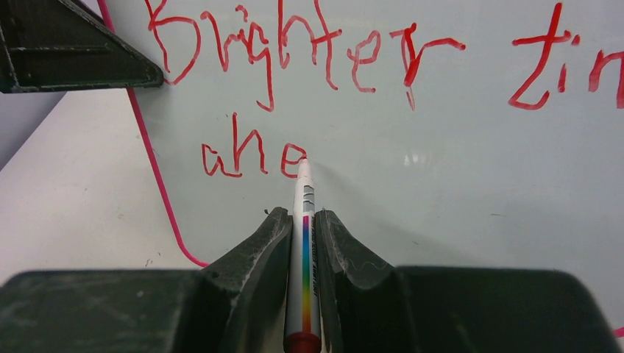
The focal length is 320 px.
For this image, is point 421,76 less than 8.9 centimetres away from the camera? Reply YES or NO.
NO.

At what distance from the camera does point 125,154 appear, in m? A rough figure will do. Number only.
0.43

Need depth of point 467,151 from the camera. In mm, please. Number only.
177

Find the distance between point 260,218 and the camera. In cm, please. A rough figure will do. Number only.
25

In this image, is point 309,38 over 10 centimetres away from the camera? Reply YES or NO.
YES.

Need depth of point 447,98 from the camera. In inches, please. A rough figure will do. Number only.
7

